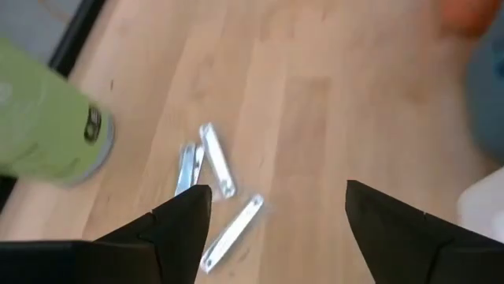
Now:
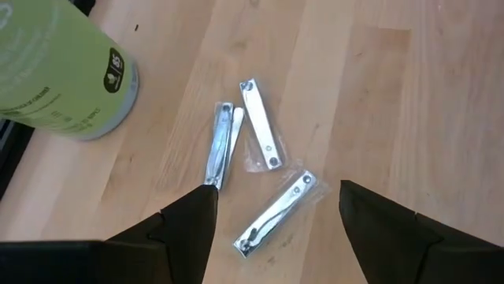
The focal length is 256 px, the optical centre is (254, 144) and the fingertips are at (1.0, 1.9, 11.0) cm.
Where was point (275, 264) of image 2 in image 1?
[234, 277]
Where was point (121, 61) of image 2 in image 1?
[99, 115]
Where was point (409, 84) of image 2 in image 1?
[332, 122]
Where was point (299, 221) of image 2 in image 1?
[253, 238]
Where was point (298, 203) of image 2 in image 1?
[251, 222]
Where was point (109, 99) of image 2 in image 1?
[88, 148]
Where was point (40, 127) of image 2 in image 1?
[26, 177]
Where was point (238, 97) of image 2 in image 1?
[198, 139]
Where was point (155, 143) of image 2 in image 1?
[129, 184]
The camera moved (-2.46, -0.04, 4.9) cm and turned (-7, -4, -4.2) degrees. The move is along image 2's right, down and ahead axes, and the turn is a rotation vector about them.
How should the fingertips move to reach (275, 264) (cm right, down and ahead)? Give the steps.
In image 1: (234, 277)
Lens distortion: small
Without the rotation = (234, 277) rotated by (7, 4, 4.2) degrees = (244, 238)
Shift in x = 244 - 275 = -31 px
Pixels from centre = 244 - 254 = -10 px
Depth = (focal length × move right - pixels from centre × move ahead) / shift = (256 × (-2.46) - (-10) × 4.9) / (-31) = (-629.76 - (-49)) / (-31) = -580.76 / (-31) = 18.7 cm
Right of the camera = (x - centre x) × depth / focal length = (275 - 254) × 18.7 / 256 = 1.5 cm
Down from the camera = (y - centre y) × depth / focal length = (264 - 144) × 18.7 / 256 = 8.8 cm
Offset = (right, down, depth) - fingertips = (1.5, 8.8, 18.7) - (1.0, 1.9, 11.0) = (0.5, 6.9, 7.7) cm
Between the fingers? no
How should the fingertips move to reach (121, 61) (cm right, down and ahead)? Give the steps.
In image 1: (99, 115)
Lens distortion: small, but the point shifts too little to triangulate reliably
Depth ≈ 23.5 cm
Right of the camera = (x - centre x) × depth / focal length = (121 - 254) × 23.5 / 256 = -12.2 cm
Down from the camera = (y - centre y) × depth / focal length = (61 - 144) × 23.5 / 256 = -7.6 cm
Offset = (right, down, depth) - fingertips = (-12.2, -7.6, 23.5) - (1.0, 1.9, 11.0) = (-13.2, -9.5, 12.5) cm
Between the fingers? no
